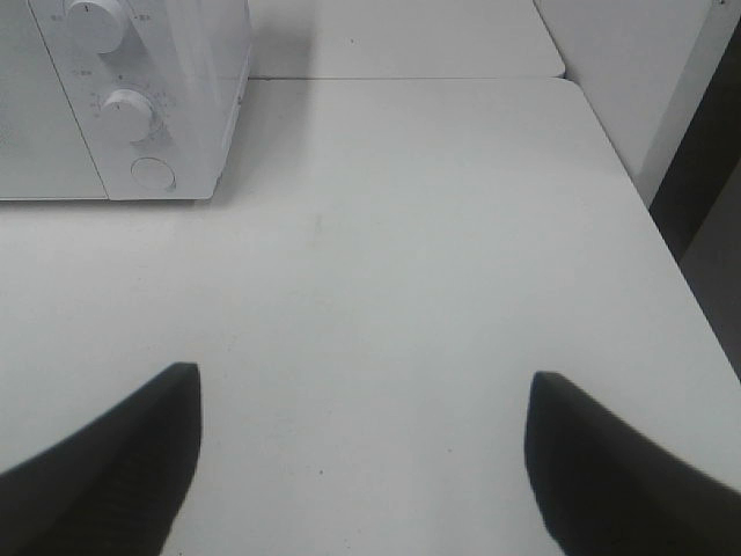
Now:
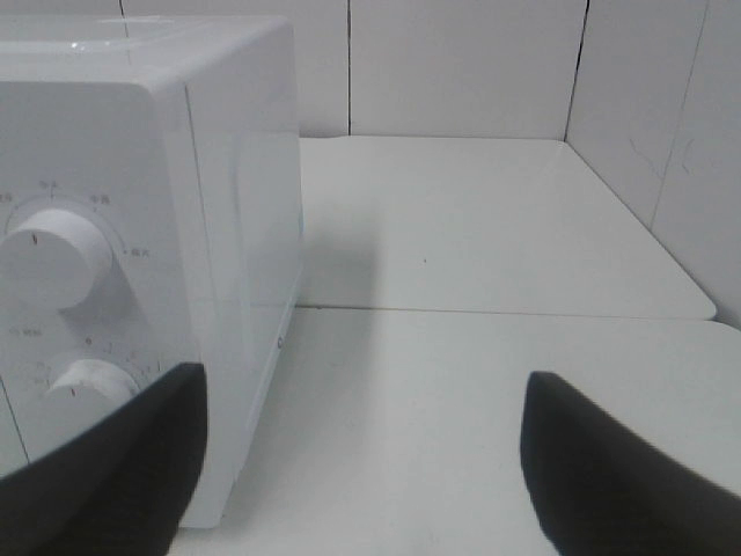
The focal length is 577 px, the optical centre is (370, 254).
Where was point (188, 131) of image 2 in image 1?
out of view
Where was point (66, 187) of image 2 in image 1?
out of view
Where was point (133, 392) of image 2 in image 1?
[151, 109]
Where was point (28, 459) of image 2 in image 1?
[92, 156]
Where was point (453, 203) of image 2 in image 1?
out of view
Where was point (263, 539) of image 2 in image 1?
[239, 207]
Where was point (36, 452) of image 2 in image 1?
[96, 151]
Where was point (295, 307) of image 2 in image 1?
[249, 78]
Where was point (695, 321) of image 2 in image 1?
[548, 79]
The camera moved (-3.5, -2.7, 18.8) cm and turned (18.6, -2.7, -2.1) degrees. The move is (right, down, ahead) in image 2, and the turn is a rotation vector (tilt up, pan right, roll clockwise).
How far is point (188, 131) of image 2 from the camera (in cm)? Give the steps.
In image 1: out of view, so can't triangulate
Estimated depth ≈ 22.3 cm
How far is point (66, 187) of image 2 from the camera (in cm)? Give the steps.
In image 1: out of view, so can't triangulate
Estimated depth ≈ 20.5 cm
